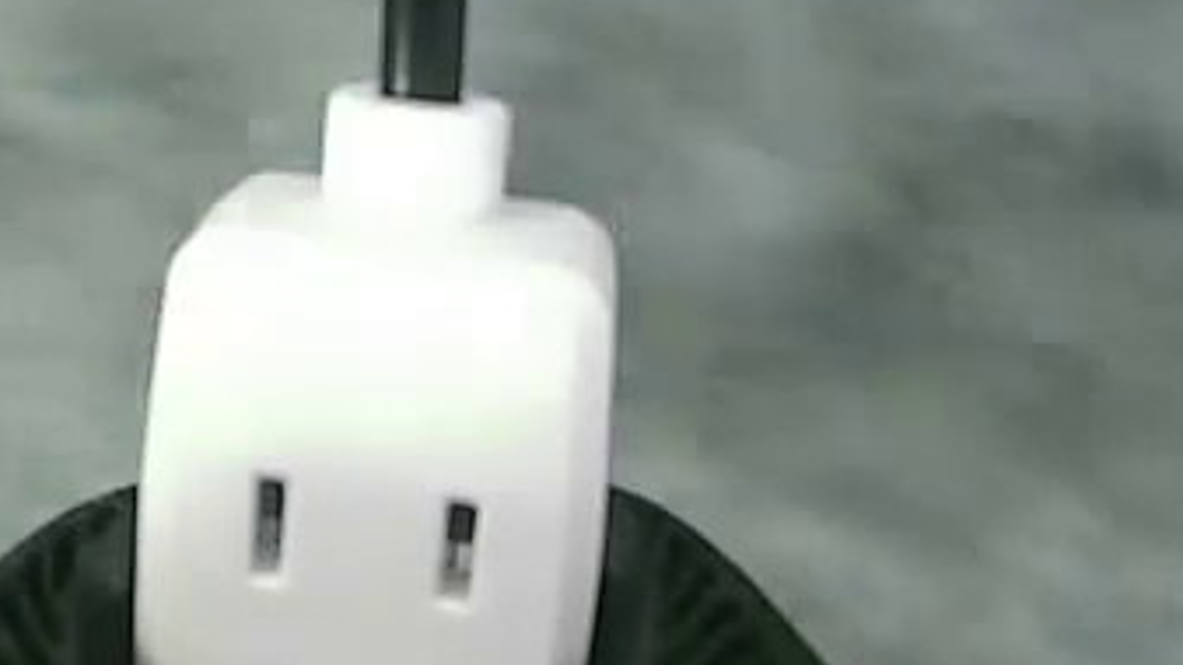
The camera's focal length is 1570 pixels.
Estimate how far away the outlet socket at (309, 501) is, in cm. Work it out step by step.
Physical size ≈ 3.1 cm
Endpoints: (142, 482), (604, 537)
Apparent size = √((604 - 142)² + (537 - 482)²) = 465 px
Distance = focal length × physical size / apparent size = 1570 × 3.1 / 465 = 10.5 cm
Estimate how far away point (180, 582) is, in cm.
10.6
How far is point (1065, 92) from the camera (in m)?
0.154
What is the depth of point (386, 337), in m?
0.100
